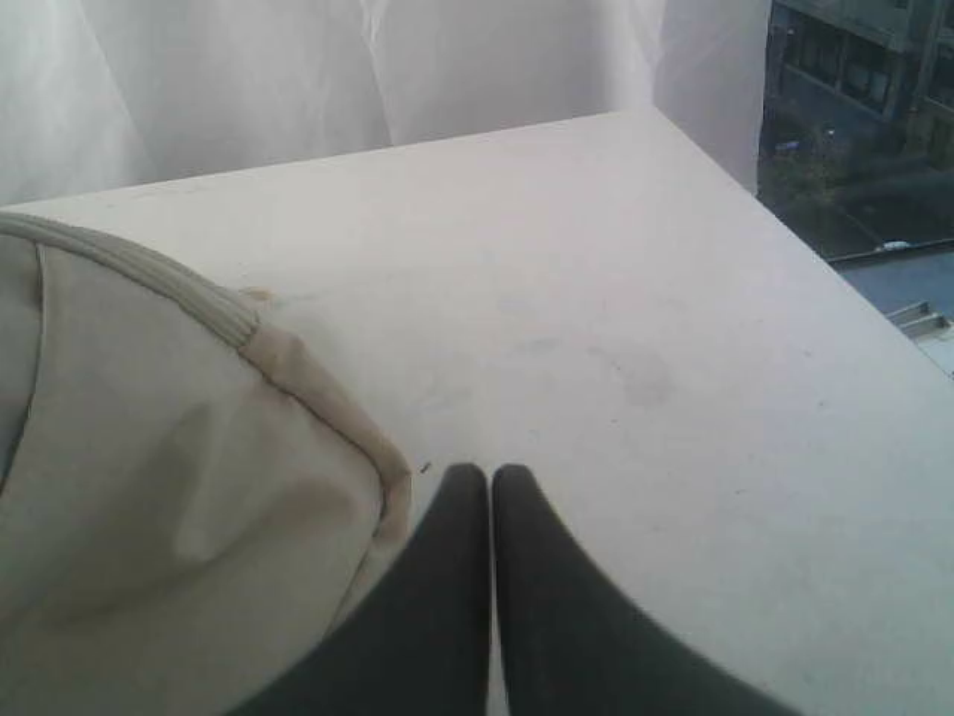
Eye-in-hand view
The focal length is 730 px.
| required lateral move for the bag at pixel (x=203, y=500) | left |
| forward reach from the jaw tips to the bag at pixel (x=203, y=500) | 0.11 metres |
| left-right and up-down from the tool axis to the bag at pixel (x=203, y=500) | left 0.09 metres, down 0.07 metres |
